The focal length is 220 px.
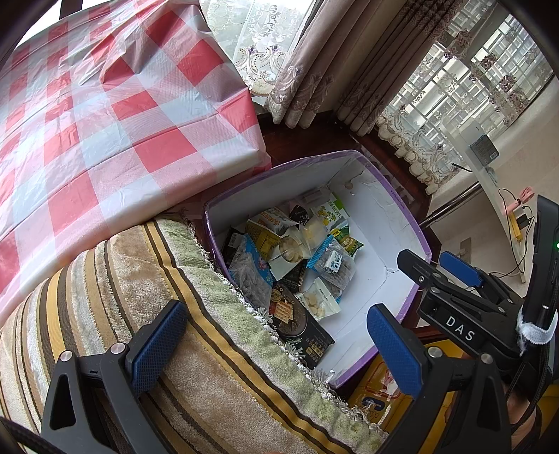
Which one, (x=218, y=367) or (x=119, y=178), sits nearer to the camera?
(x=218, y=367)

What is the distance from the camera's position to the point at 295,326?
0.264 m

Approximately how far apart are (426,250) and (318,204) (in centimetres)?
22.1

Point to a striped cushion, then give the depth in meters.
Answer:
[204,365], 0.083 meters

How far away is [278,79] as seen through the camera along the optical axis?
96.8 centimetres

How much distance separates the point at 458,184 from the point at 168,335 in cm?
168.0

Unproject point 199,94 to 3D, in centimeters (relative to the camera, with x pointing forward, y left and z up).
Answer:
(24.0, 10.5, 18.0)

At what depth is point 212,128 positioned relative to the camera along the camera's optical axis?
0.229 meters

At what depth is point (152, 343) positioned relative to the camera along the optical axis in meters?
0.066

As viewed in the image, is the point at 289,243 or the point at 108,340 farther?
the point at 289,243

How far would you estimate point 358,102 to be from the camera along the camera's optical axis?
1.289 metres

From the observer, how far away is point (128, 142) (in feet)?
0.599

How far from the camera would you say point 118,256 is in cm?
10.9

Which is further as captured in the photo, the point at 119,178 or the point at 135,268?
the point at 119,178

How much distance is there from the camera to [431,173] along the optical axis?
1317 mm

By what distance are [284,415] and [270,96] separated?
50.69 inches

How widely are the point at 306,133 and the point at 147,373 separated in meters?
1.532

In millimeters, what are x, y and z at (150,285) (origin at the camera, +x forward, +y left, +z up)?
(104, 73, -32)
